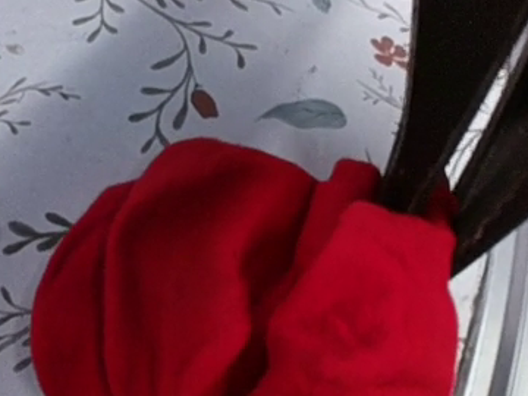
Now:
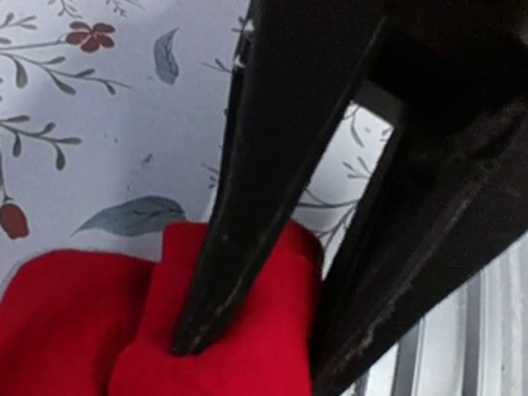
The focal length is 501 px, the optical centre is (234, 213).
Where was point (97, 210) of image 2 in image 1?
[275, 104]
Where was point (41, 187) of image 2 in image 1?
[226, 80]
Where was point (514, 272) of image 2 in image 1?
out of view
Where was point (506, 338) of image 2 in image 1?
out of view
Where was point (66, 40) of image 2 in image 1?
out of view
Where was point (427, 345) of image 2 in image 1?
out of view
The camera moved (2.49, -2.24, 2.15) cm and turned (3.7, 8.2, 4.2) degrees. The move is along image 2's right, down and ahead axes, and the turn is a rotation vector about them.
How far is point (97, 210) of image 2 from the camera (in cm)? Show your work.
Same point in image 1: (275, 104)
Lens distortion: small
With the camera's turn undone = (275, 104) rotated by (-3.7, -8.2, -4.2) degrees = (196, 137)
Parallax in x = 196 − 97 = 99 px
Pixels from centre = 196 − 234 = -38 px
Depth = (focal length × move right − pixels from centre × move ahead) / parallax = (501 × 2.49 − (-38) × 2.15) / 99 = (1247.49 − (-81.7)) / 99 = 1329.19 / 99 = 13.4 cm
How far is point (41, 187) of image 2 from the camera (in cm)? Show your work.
Same point in image 1: (226, 80)
Lens distortion: too large to triangulate
Depth by eye ≈ 12.5 cm
